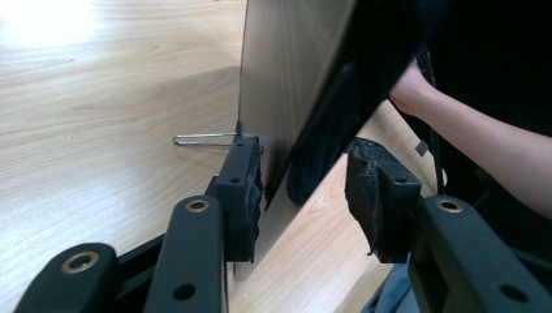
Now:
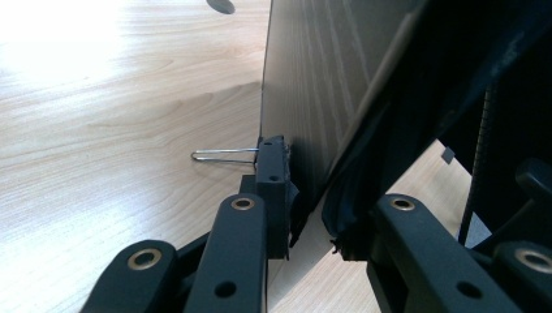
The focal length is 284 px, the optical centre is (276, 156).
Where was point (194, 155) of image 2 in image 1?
[176, 140]
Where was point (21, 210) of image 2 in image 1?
[8, 186]
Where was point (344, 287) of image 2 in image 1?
[312, 265]
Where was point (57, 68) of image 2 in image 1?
[42, 49]
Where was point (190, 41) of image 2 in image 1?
[176, 26]
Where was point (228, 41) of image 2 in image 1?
[214, 27]
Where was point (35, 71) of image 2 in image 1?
[20, 51]
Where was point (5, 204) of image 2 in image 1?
out of view
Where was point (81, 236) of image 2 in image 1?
[66, 212]
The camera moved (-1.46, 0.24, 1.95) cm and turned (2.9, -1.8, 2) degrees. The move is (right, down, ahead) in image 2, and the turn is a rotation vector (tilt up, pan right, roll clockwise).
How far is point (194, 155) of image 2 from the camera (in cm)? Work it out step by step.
Same point in image 1: (176, 140)
Lens distortion: small
Without the rotation = (176, 140) rotated by (-2.9, 1.8, -2) degrees = (186, 158)
Shift in x = 186 - 194 = -8 px, too small to triangulate
Depth ~ 29.9 cm
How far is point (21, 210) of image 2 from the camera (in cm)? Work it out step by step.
Same point in image 1: (8, 186)
Lens distortion: small
Without the rotation = (8, 186) rotated by (-2.9, 1.8, -2) degrees = (24, 209)
Shift in x = 24 - 21 = 3 px, too small to triangulate
Depth ~ 21.1 cm
